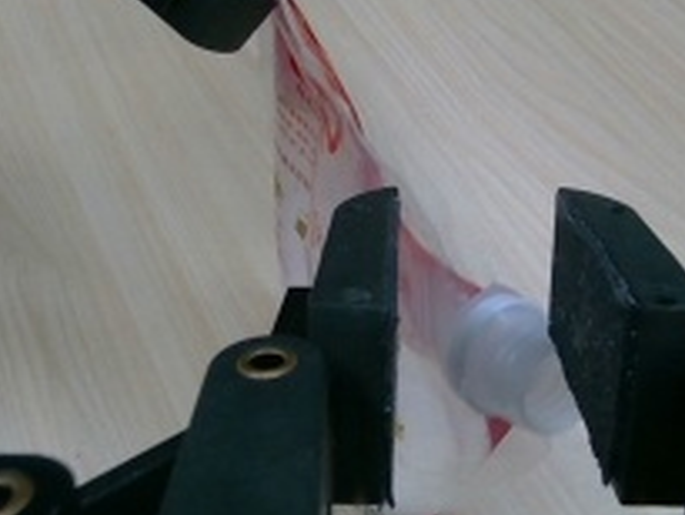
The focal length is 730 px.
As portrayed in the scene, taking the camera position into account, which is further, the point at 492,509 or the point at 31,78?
the point at 31,78

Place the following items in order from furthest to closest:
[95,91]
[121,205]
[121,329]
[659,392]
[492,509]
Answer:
[95,91] > [121,205] > [121,329] > [492,509] > [659,392]

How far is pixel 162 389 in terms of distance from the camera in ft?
1.057

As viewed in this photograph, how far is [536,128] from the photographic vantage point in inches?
15.23

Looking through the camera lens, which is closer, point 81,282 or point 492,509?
point 492,509

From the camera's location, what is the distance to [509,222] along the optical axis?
1.174ft

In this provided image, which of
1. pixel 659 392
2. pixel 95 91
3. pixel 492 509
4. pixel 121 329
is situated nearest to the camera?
pixel 659 392

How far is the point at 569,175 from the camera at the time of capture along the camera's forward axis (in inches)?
14.59

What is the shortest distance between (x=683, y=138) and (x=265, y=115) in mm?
231

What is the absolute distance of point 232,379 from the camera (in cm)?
6.9

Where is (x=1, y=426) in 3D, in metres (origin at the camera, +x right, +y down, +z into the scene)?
(-0.139, 0.069, 0.317)

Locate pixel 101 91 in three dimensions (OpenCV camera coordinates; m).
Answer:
(-0.131, -0.091, 0.406)

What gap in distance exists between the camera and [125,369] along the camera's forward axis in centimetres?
32.7

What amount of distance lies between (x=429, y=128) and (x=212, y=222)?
0.125 m

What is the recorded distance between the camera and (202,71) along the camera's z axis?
412 mm

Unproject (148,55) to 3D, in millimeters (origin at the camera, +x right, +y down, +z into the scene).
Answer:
(-110, -116, 419)

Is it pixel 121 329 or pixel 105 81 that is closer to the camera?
pixel 121 329

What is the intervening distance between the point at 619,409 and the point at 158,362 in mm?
278

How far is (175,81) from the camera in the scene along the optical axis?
1.340ft

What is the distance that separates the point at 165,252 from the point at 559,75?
0.239m

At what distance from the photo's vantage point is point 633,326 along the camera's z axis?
0.232 ft

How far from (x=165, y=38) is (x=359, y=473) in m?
0.391
